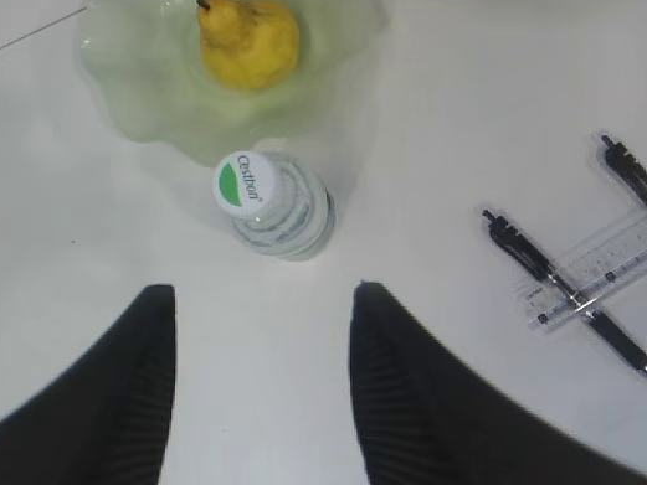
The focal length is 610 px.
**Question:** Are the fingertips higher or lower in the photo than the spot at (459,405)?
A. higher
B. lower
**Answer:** A. higher

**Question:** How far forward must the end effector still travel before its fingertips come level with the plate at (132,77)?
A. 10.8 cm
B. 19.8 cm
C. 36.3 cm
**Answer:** C. 36.3 cm

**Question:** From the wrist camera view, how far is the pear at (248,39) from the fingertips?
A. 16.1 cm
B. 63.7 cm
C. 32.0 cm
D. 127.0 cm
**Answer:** C. 32.0 cm

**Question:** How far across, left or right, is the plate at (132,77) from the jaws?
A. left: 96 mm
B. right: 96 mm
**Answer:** A. left: 96 mm

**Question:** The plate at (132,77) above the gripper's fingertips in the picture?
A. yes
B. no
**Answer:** A. yes

